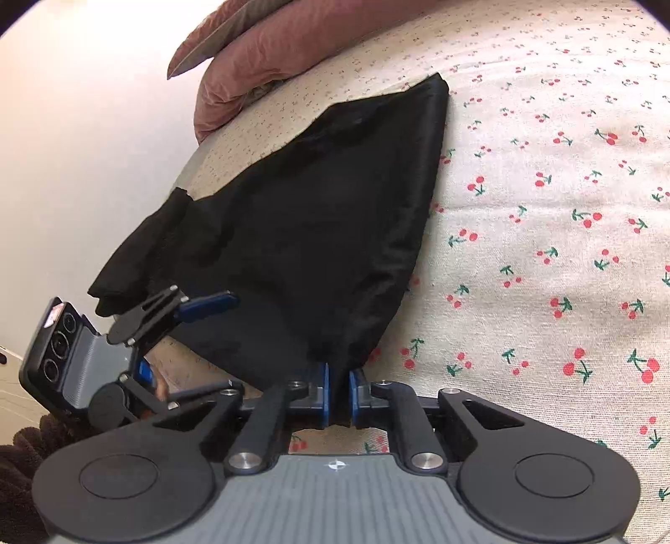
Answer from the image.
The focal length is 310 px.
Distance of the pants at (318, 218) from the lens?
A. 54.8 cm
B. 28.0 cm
B.
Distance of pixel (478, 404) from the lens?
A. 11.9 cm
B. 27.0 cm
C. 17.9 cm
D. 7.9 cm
D.
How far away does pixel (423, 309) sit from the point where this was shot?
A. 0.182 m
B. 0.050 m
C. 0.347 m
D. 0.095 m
A.
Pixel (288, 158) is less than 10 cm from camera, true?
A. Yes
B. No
B.
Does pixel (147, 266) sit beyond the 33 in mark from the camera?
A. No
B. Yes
A.
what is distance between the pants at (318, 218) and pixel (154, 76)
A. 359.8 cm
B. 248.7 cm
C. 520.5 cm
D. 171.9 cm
D.
